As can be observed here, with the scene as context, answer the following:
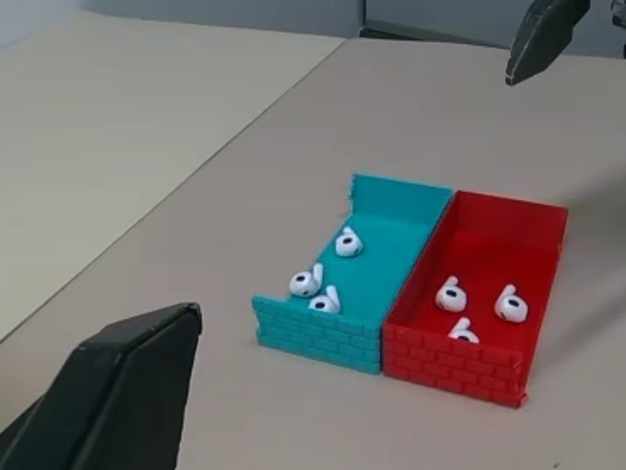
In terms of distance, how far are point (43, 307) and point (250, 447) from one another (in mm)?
168

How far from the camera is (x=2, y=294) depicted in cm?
40.2

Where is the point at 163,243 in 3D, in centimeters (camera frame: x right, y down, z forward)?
(-9.6, 0.6, 43.8)

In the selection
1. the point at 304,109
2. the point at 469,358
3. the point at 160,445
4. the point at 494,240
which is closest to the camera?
the point at 160,445

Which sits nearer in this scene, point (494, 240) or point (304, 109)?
point (494, 240)

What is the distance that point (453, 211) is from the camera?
40.5 cm

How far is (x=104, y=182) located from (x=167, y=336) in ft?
1.50

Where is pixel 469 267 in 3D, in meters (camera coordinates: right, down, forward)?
(0.092, 0.019, 0.387)

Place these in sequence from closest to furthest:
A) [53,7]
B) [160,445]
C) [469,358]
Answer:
[160,445] < [469,358] < [53,7]

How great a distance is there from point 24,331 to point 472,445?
0.25m

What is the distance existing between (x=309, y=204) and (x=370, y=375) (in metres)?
0.17

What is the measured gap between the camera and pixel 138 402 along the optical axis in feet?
0.25

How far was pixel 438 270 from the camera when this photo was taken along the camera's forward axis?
0.38m

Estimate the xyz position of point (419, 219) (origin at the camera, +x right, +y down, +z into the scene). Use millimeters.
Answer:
(69, -9, 427)

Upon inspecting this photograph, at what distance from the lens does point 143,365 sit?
78 mm

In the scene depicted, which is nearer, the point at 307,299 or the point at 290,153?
the point at 307,299

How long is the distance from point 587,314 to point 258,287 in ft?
0.60

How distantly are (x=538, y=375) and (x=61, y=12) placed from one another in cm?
77.8

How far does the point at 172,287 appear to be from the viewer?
15.58 inches

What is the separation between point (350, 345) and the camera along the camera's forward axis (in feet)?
1.05

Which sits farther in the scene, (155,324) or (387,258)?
(387,258)

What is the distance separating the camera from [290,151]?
0.54m

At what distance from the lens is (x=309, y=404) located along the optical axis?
0.31 metres
